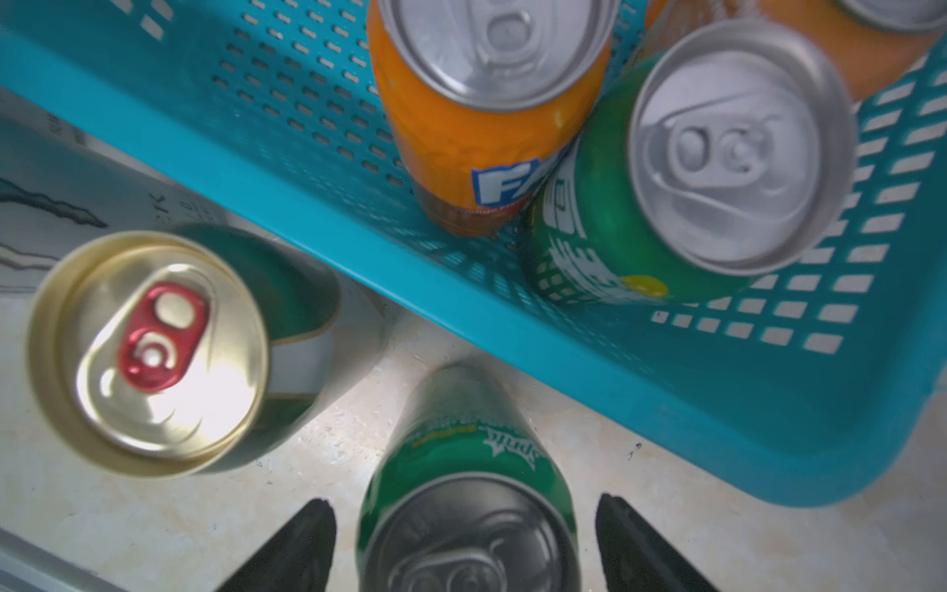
Across and up/down, how far is the silver-lidded green can at pixel <641, 204> from where the TCP is pointing?
Right by 39 millimetres, up by 75 millimetres
What's the left-right separation from the fingertips to the plain green can at pixel <472, 513>?
Right by 1 millimetre
How deep is the silver-lidded green can at pixel <641, 204> relative to the fingertips, in the gripper's pointing direction?
Roughly 15 millimetres
